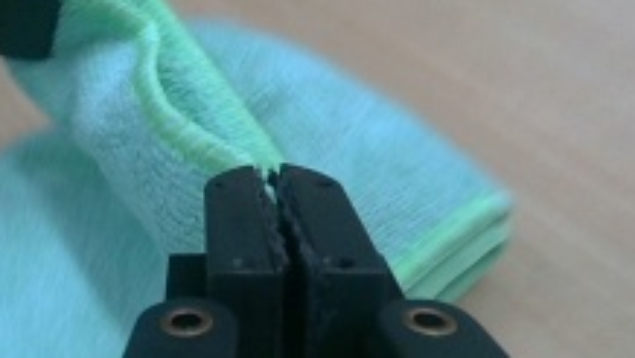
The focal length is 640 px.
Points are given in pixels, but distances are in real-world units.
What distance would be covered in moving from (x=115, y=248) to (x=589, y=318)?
114mm

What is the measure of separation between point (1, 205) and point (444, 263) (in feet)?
0.385

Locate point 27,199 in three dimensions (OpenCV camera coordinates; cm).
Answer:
(-8.0, 0.6, 16.5)

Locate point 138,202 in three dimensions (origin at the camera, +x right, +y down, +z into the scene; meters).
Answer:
(-0.034, 0.004, 0.118)

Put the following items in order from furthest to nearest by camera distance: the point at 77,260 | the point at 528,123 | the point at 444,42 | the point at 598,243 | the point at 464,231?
1. the point at 444,42
2. the point at 528,123
3. the point at 598,243
4. the point at 77,260
5. the point at 464,231

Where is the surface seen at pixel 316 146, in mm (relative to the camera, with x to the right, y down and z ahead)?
(-1, -7, 138)

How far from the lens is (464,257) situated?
0.131m

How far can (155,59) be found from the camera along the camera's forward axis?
123 millimetres

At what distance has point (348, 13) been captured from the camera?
0.810 feet

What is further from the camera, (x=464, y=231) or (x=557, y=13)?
(x=557, y=13)

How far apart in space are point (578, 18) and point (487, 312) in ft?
0.444

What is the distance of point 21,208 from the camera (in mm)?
163

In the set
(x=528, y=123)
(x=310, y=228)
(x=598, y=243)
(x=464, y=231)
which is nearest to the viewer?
(x=310, y=228)

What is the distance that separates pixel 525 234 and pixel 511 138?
0.121 feet

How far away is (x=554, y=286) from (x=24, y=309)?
128mm

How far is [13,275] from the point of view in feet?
0.488

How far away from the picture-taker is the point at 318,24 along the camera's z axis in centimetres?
24.2

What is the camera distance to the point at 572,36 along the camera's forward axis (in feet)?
0.782

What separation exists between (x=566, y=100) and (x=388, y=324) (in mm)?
165

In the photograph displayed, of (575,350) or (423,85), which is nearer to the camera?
(575,350)

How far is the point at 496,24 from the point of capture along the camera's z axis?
0.243m

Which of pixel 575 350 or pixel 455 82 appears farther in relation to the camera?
pixel 455 82

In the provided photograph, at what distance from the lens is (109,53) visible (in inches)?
5.27
